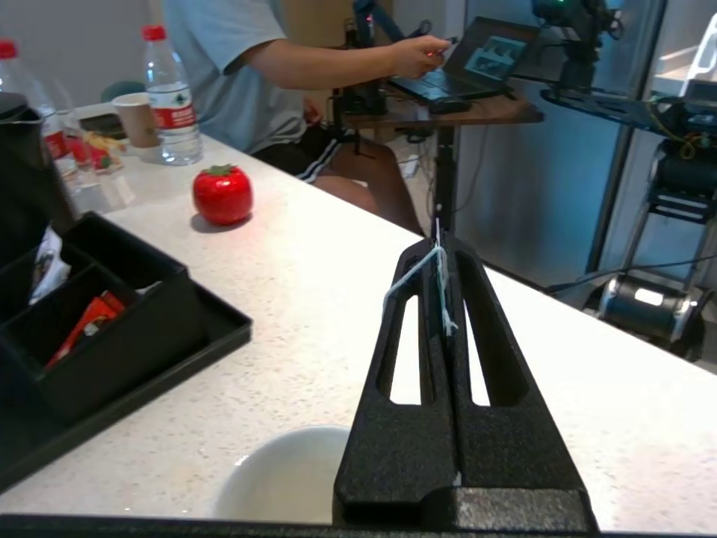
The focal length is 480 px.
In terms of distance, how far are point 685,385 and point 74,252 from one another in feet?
1.74

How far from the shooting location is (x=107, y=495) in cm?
33.4

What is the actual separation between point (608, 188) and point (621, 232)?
159 millimetres

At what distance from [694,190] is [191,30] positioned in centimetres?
119.9

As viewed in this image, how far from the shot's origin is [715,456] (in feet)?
1.02

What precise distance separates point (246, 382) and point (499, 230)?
5.252ft

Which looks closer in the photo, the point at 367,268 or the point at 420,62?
the point at 367,268

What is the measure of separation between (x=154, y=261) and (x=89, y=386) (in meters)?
0.11

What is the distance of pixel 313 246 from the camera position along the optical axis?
0.59 meters

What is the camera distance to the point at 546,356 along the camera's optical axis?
40.7 cm

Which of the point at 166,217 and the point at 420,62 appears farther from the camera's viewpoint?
the point at 420,62

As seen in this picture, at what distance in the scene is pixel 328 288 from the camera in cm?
51.8

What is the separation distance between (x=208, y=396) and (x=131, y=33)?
82.32 inches

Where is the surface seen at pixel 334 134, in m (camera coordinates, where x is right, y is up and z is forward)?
(-0.072, 0.417, 1.514)

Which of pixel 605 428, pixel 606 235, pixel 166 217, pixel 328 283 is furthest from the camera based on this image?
pixel 606 235

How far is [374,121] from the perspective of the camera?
1.21 m

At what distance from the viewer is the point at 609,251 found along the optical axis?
5.072 ft

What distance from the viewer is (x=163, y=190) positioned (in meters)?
0.76

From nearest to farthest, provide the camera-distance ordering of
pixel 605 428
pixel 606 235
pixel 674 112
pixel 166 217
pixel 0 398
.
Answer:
pixel 605 428, pixel 0 398, pixel 166 217, pixel 674 112, pixel 606 235

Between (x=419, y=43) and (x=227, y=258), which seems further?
(x=419, y=43)

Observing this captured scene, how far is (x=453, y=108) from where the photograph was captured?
1.23 m

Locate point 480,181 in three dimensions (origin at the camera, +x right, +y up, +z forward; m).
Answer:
(0.473, 0.338, 1.828)

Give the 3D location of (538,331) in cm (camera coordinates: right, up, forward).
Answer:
(16.7, -5.8, 43.4)
